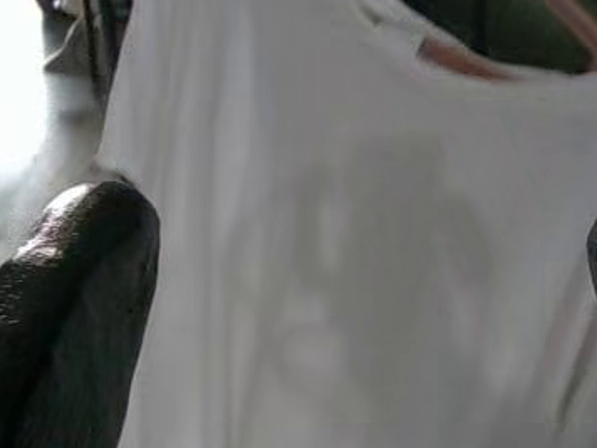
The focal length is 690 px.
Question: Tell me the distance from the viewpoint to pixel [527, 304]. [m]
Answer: I'd estimate 0.356 m.

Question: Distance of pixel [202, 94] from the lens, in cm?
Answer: The depth is 45.3 cm.

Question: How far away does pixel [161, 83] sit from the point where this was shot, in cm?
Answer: 47.2 cm from the camera.

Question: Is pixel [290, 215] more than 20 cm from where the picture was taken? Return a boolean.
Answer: true

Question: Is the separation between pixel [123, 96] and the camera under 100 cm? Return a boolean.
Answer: true

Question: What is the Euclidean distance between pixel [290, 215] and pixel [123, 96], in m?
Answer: The distance is about 0.158 m.

